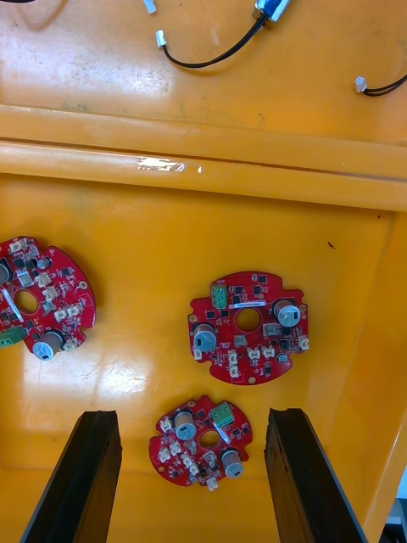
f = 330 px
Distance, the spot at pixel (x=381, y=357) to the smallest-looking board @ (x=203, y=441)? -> 167 millimetres
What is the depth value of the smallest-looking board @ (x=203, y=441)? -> 295 millimetres
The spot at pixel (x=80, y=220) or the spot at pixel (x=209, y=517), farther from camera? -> The spot at pixel (x=209, y=517)
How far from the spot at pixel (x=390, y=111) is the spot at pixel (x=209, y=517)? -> 348 millimetres
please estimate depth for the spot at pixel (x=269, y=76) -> 209 millimetres
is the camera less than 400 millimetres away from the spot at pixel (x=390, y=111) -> Yes
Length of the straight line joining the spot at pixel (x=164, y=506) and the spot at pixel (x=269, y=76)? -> 350 millimetres
